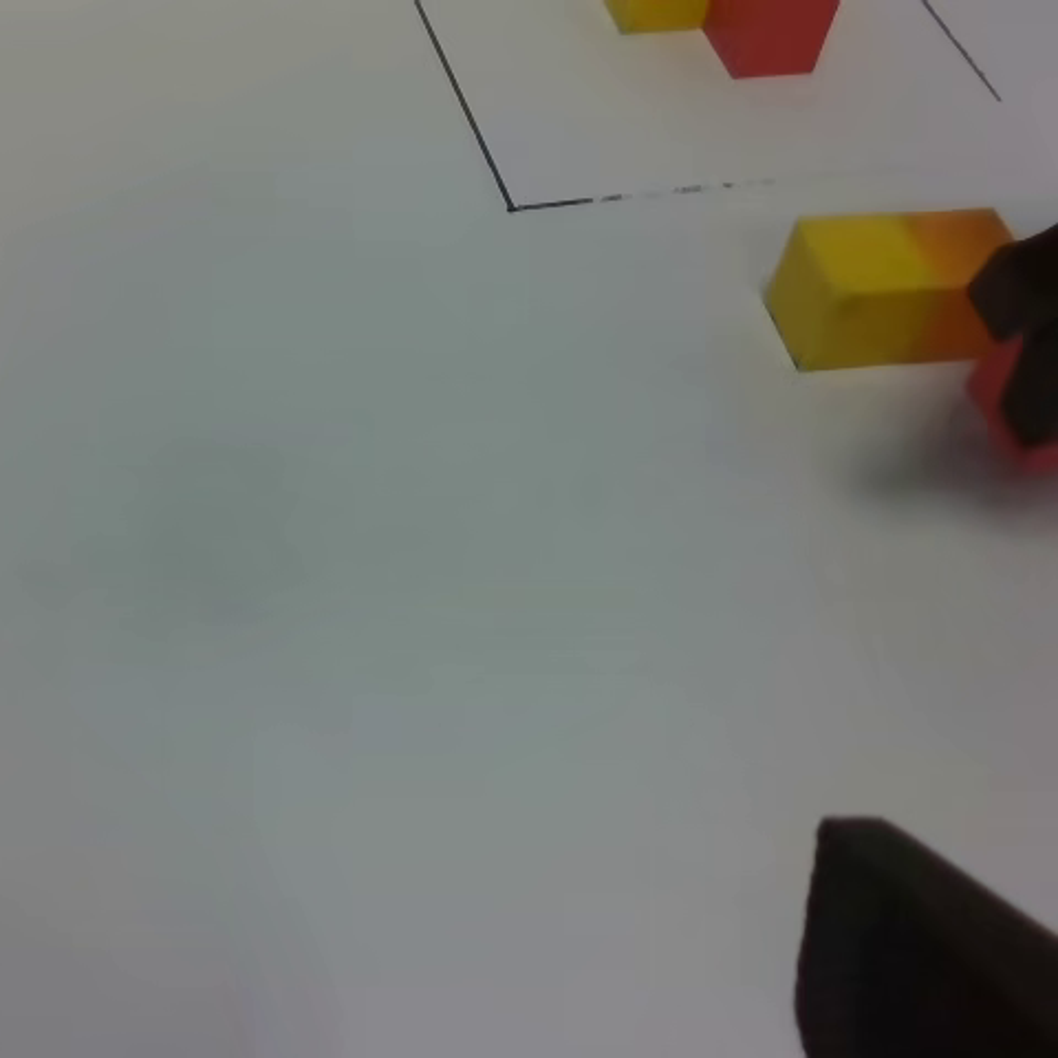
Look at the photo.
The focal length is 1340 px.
For someone standing behind the camera and facing the same way, is the red block at [765, 38] to their right or left of the orange block at [957, 241]? left
After a quarter turn clockwise, is the red block at [765, 38] below or above the orange block at [957, 241]? above
